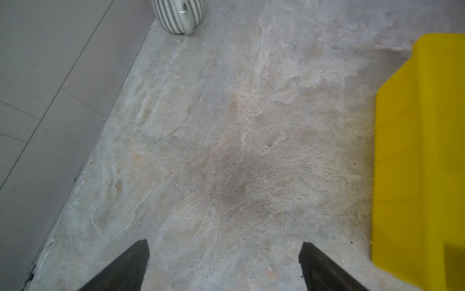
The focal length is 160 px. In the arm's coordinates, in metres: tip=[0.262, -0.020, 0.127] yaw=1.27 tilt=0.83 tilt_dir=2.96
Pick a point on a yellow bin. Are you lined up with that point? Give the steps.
Yellow bin: pixel (419, 192)
Spot straight below the gripper: (238, 228)
Error right in the image ≈ 0.161 m
Error up in the image ≈ 0.031 m
Image right, in the arm's axes = (cos(yaw), sin(yaw)) = (cos(1.27), sin(1.27)) = (0.296, 0.955)
Image up, in the arm's axes = (-sin(yaw), cos(yaw)) = (-0.955, 0.296)
Move = error right * image right + error up * image up = 0.161 * (0.296, 0.955) + 0.031 * (-0.955, 0.296) = (0.018, 0.163) m
Target = tip + move = (0.262, -0.020) + (0.018, 0.163) = (0.280, 0.143) m
Distance to move = sqrt(0.018^2 + 0.163^2) = 0.164 m
Lined up (within 0.02 m)? 0.164 >= 0.02, so no
